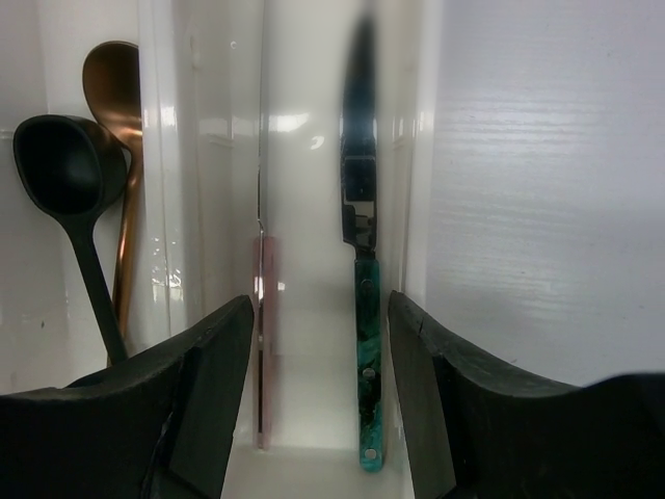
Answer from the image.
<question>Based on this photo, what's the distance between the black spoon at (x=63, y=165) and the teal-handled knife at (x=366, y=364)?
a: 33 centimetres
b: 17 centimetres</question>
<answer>b</answer>
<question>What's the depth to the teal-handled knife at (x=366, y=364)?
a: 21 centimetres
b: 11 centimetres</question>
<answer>a</answer>
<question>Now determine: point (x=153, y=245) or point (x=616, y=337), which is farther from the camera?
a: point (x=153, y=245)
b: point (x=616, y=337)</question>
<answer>b</answer>
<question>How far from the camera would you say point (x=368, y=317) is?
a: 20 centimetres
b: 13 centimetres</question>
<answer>a</answer>
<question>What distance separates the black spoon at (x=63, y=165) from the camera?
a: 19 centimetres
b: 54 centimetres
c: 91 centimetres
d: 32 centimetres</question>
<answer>a</answer>
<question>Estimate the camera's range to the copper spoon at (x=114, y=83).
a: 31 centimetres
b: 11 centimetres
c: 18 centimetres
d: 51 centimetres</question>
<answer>c</answer>
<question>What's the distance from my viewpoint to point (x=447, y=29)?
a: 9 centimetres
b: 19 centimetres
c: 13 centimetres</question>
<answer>b</answer>
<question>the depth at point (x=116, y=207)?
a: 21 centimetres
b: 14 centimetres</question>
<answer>a</answer>
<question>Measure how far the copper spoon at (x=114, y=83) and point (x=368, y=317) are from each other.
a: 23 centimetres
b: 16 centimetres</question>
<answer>b</answer>
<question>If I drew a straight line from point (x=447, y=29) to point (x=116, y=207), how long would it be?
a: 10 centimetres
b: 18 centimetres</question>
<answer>b</answer>
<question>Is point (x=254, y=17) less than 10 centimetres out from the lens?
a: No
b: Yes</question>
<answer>a</answer>
